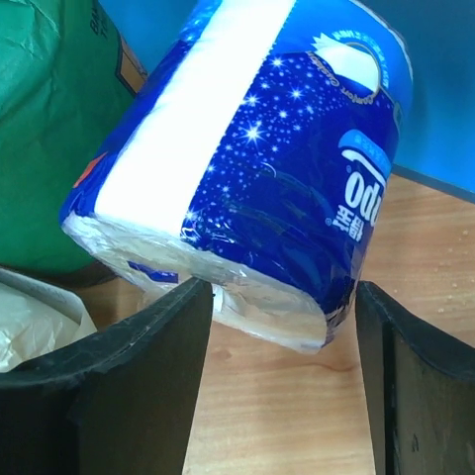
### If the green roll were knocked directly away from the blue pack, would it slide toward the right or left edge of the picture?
left

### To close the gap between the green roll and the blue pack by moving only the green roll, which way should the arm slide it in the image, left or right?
right

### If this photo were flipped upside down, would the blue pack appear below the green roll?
no

